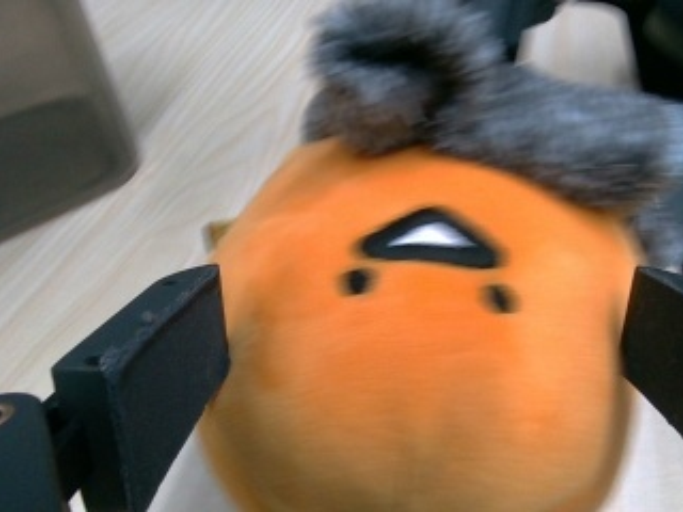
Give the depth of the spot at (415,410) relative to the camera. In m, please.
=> 0.075 meters
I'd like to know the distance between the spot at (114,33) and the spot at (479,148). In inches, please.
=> 15.9 inches
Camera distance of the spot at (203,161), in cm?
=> 28.0 centimeters
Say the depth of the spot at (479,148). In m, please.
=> 0.103 meters
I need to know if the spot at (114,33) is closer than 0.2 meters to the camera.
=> nope
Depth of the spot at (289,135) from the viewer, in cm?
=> 28.9 centimeters
